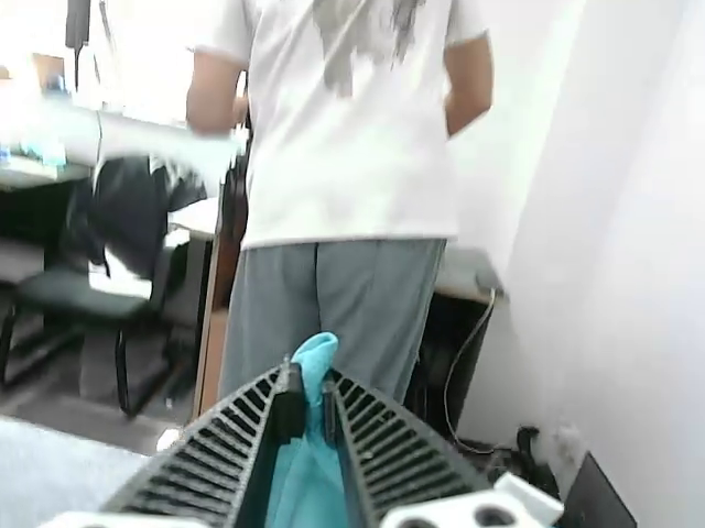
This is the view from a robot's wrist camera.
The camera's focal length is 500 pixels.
Q: How far off is point column 175, row 380 from whoever took this picture? Answer in a sentence.
A: Point column 175, row 380 has a depth from the camera of 2.02m.
Q: Depth-wise, which is further back, point column 576, row 106 or point column 423, row 29? Answer in a sentence.
A: Of point column 576, row 106 and point column 423, row 29, the more distant from the viewpoint is point column 576, row 106.
Q: Is it the case that point column 550, row 276 is closer to the camera than point column 618, row 297? Answer yes or no.
A: no
